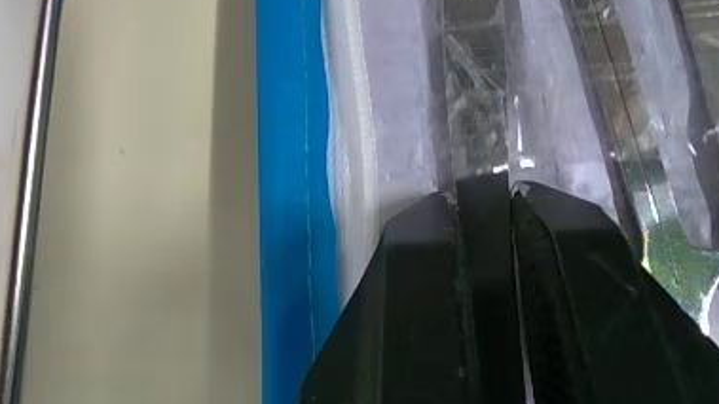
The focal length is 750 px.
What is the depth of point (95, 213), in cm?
12.0
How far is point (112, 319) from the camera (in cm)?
11.5
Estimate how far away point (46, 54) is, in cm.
10.0
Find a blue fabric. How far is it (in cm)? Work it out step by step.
Location: (293, 91)
Edges: (259, 124), (327, 122)
Apparent span = sqrt((327 - 259)^2 + (124 - 122)^2) = 68 px
Physical span: about 1.0 cm
Depth = focal length * physical span / apparent span = 750 * 1.0 / 68 = 11.0 cm
